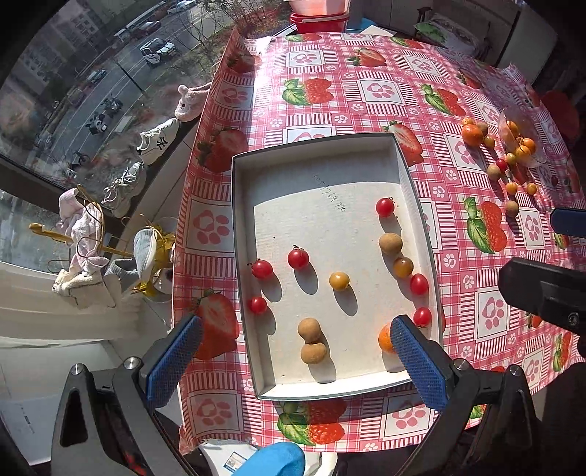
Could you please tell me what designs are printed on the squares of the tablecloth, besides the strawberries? Paw prints
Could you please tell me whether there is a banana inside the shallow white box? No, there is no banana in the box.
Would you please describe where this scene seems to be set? It is indoors, beside a window that looks down on a street with parked cars.
Which one is farther, camera-wise: the yellow fruit near (x=339, y=281) or the table near (x=366, y=92)? The table, I'd say.
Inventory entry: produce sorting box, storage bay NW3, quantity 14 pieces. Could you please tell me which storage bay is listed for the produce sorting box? The produce sorting box is listed in storage bay NW3.
